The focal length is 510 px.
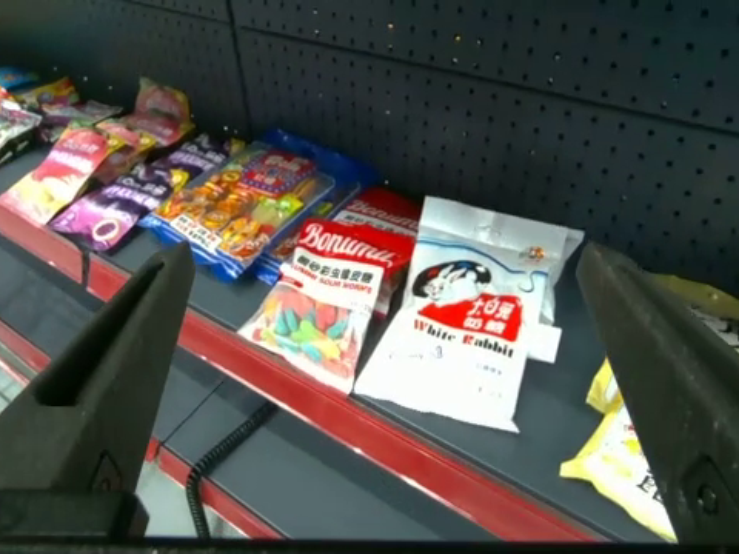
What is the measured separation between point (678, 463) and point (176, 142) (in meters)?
0.781

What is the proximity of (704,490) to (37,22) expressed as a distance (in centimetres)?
111.6

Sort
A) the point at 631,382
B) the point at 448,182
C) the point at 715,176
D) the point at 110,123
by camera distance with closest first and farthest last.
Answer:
the point at 631,382
the point at 715,176
the point at 448,182
the point at 110,123

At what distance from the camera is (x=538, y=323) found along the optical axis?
1.519 ft

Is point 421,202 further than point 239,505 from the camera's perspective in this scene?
No

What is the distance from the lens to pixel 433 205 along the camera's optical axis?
529mm

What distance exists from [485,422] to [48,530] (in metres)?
0.396

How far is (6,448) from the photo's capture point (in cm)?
6.8

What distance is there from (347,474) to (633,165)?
0.603 m

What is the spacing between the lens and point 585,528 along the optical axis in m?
0.373

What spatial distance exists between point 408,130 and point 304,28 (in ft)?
0.555

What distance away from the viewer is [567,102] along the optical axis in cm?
48.9

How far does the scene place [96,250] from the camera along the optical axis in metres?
0.577

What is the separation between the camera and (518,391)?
1.478 ft

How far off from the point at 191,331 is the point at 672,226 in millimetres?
496

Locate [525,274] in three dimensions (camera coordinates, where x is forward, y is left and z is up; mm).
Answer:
(481, -146, 2)

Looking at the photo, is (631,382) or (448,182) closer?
(631,382)

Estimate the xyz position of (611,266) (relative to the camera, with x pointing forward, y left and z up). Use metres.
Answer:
(0.119, -0.055, 0.002)

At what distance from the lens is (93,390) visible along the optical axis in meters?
0.080

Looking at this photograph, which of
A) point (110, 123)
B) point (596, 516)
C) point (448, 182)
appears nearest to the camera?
point (596, 516)

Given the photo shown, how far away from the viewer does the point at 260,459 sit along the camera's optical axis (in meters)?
0.832

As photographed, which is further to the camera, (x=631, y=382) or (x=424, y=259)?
(x=424, y=259)

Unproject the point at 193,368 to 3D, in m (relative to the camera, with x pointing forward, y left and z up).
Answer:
(0.942, 0.332, -0.173)
